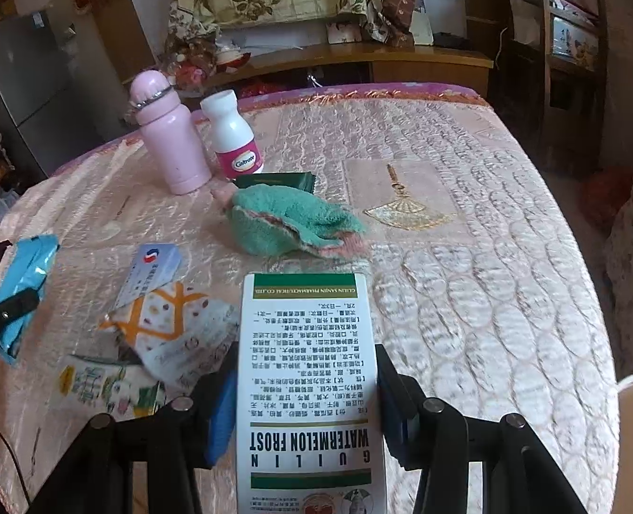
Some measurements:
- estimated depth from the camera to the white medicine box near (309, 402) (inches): 3.4
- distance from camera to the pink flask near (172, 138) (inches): 11.3
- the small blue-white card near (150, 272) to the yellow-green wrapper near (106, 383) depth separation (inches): 3.4
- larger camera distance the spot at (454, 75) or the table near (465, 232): spot at (454, 75)
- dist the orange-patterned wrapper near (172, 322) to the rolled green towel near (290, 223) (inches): 4.4
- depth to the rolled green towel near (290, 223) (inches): 8.0
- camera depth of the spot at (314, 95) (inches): 19.9
